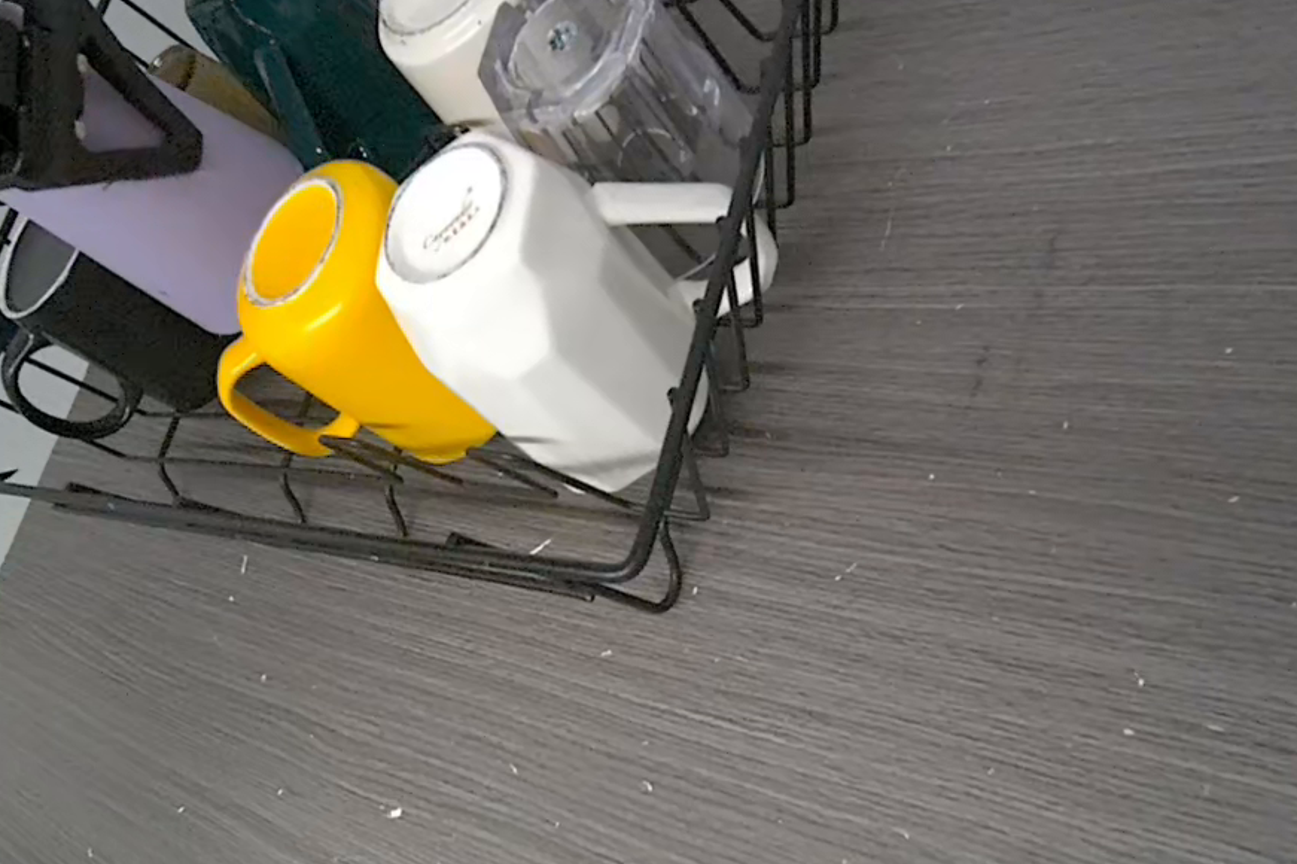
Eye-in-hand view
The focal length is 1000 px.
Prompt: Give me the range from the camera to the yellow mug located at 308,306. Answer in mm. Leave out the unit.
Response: 347

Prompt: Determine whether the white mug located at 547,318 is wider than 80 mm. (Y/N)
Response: Y.

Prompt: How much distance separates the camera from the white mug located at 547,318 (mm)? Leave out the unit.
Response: 297

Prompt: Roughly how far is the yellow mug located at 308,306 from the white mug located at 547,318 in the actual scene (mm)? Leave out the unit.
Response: 101

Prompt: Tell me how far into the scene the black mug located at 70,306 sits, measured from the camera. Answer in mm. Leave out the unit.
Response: 456

